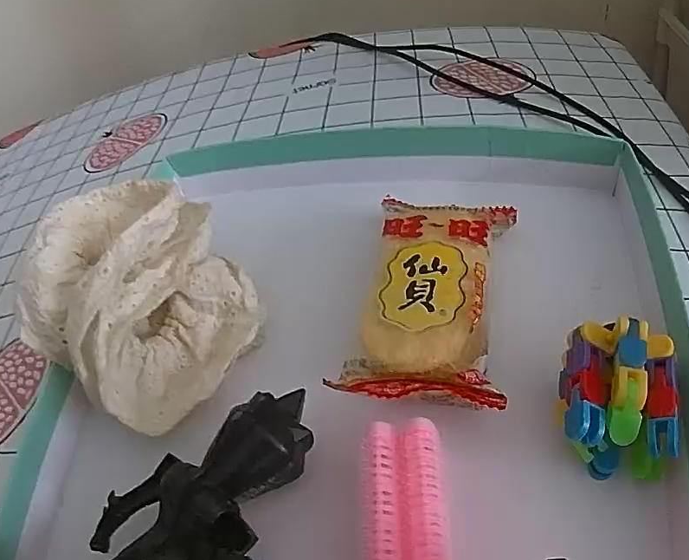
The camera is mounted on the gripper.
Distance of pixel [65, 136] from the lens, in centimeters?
42.8

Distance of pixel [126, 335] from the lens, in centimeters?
16.9

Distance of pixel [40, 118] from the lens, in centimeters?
56.7

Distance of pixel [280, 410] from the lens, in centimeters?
15.8

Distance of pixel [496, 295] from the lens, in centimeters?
20.3

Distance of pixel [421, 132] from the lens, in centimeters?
24.6

